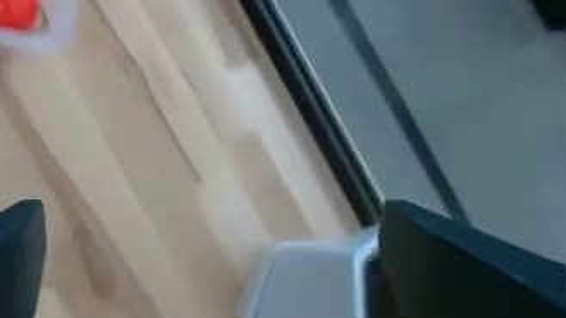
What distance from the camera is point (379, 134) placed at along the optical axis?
190.8cm

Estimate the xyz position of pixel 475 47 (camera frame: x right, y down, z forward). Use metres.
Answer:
(0.721, -0.431, 2.294)

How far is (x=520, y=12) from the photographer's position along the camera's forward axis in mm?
2514

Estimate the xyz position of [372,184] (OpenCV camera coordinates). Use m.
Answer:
(0.081, 0.024, 0.560)

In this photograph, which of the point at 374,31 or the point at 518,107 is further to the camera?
the point at 518,107

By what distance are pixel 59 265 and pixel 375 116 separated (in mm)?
1617

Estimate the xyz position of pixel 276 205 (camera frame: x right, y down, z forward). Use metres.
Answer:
(-0.008, 0.040, 0.496)

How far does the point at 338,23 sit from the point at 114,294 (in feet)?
5.335

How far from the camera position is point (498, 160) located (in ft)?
7.349

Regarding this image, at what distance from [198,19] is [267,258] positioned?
0.213 m

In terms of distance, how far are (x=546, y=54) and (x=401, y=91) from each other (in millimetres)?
907

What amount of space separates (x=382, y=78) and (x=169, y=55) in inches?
61.96

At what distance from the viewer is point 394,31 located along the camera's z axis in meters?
2.049

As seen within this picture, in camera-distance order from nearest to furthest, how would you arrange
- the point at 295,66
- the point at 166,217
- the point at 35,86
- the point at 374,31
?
the point at 35,86, the point at 166,217, the point at 295,66, the point at 374,31

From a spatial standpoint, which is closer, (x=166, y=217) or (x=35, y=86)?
(x=35, y=86)

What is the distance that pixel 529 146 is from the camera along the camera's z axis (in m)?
2.366

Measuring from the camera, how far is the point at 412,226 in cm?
10.3

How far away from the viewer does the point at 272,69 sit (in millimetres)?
526

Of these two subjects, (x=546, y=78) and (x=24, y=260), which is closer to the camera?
(x=24, y=260)

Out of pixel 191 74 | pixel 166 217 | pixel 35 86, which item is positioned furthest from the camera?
pixel 191 74

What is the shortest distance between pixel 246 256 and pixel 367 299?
140 mm

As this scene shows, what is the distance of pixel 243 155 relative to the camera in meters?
0.486

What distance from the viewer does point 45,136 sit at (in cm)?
38.3
